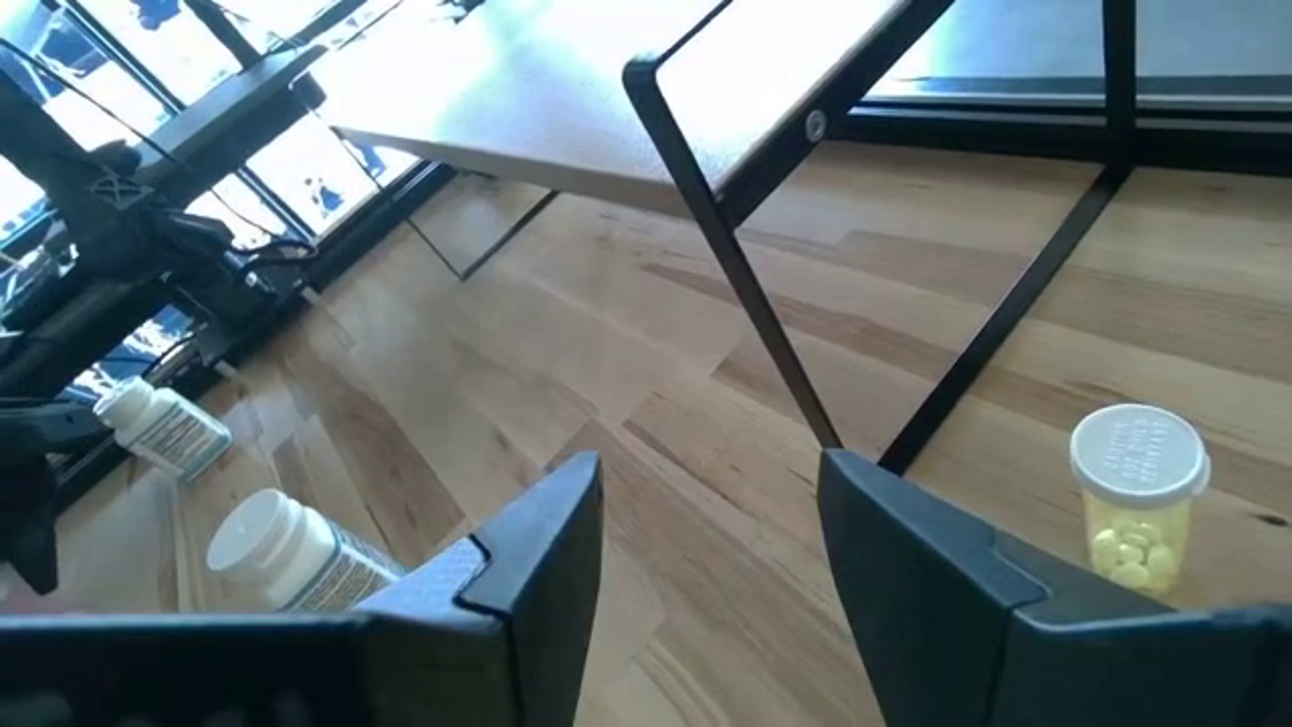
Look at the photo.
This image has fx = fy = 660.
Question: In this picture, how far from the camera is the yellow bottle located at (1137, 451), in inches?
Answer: Around 6.3 in.

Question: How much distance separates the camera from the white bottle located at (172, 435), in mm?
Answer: Around 503 mm.

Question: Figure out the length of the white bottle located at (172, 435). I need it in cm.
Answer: Around 9.4 cm.

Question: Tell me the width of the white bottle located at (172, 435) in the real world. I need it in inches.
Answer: Around 2.0 in.

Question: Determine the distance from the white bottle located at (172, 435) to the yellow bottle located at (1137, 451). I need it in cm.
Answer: Around 60.2 cm.

